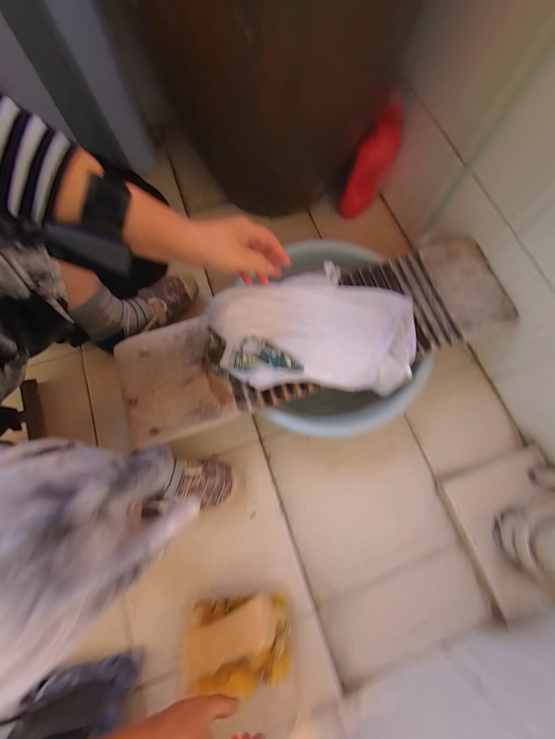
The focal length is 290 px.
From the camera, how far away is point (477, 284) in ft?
1.673

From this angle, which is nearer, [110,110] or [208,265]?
[208,265]

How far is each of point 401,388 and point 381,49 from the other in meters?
0.538

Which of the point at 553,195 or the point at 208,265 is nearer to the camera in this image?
the point at 208,265

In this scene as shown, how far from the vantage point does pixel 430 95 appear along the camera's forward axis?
560mm

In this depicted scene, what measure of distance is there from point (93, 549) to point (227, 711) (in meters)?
0.382

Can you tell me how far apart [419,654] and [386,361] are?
19.74 inches

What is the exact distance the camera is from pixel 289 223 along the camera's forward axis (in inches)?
30.39

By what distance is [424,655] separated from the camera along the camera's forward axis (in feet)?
1.593

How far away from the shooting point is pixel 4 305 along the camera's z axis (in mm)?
402

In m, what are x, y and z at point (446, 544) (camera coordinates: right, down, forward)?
(0.318, 0.329, 0.542)

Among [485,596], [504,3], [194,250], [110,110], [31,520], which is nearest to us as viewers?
[31,520]

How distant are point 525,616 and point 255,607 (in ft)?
1.436

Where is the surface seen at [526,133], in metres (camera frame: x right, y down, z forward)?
(0.366, -0.348, 0.424)

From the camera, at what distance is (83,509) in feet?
0.531

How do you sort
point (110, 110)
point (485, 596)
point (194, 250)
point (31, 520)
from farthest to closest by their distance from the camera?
point (110, 110), point (485, 596), point (194, 250), point (31, 520)

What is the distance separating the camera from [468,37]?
455 mm

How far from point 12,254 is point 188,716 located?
573 millimetres

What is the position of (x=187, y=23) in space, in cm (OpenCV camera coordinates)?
(-12.8, -49.6, 41.3)

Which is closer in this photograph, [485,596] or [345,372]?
[345,372]

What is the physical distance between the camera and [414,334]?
18.47 inches

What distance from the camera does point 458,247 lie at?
52.8 centimetres

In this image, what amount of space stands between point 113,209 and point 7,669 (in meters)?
0.318
